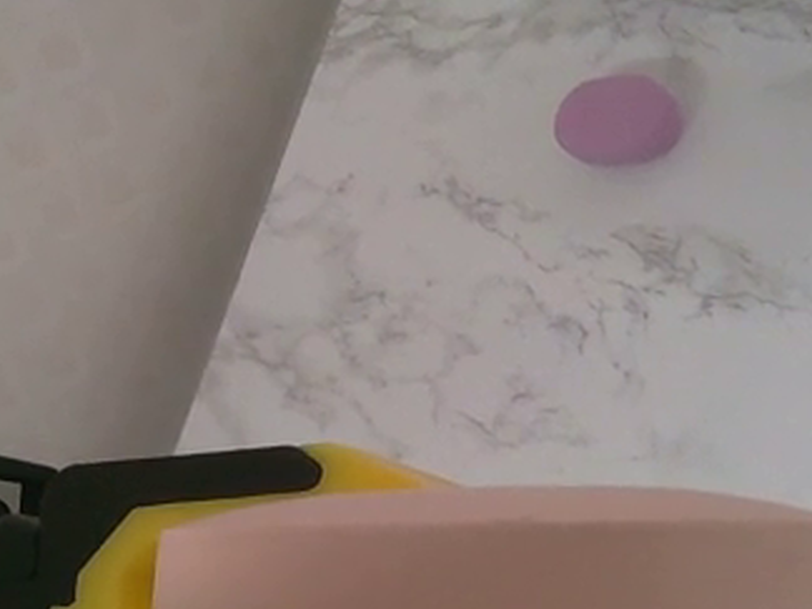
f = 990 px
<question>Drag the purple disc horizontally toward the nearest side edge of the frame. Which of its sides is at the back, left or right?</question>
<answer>Left</answer>
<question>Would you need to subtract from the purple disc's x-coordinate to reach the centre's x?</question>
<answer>Yes</answer>
